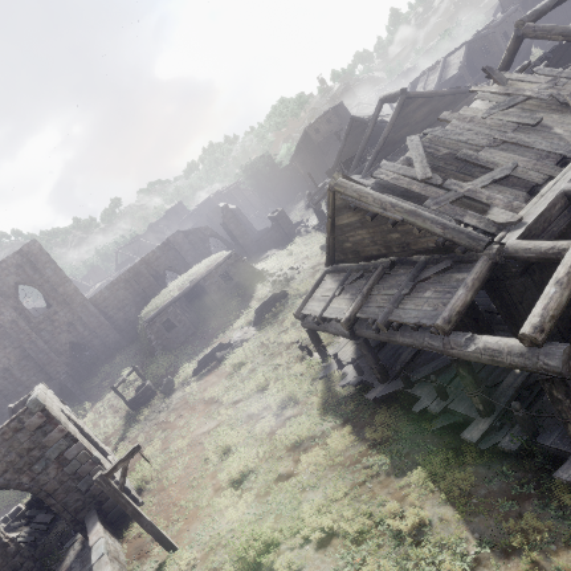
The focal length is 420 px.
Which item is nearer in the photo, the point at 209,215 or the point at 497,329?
the point at 497,329

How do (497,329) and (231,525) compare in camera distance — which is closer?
(231,525)

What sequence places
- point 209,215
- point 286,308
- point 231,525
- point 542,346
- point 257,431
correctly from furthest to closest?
point 209,215 → point 286,308 → point 257,431 → point 231,525 → point 542,346

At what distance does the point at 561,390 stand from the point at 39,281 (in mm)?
35153

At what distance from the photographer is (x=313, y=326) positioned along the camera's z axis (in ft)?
55.7

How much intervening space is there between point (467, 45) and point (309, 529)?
4481 cm

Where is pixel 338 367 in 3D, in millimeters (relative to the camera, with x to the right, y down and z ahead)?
(2142, 3428, 17176)

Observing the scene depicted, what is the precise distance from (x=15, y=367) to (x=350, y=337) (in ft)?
95.7

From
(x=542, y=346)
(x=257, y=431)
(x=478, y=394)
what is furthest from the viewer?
(x=257, y=431)

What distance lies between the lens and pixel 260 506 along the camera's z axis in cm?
1220

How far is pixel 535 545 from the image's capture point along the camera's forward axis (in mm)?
7148

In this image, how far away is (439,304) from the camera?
10.8 m

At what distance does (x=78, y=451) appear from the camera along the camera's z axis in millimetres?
14766

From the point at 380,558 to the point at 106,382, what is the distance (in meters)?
26.7

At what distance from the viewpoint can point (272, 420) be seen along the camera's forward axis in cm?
1642

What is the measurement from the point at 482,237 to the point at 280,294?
17215 millimetres

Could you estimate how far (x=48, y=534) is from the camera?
56.1ft

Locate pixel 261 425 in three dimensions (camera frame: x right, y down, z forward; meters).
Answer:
(-0.97, 5.63, 16.31)

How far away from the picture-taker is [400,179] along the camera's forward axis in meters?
13.4

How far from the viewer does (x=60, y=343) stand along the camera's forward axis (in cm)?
3296

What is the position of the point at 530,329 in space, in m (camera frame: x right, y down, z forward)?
(4.44, 0.84, 7.85)

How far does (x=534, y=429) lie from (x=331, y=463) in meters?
5.61

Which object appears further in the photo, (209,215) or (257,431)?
(209,215)
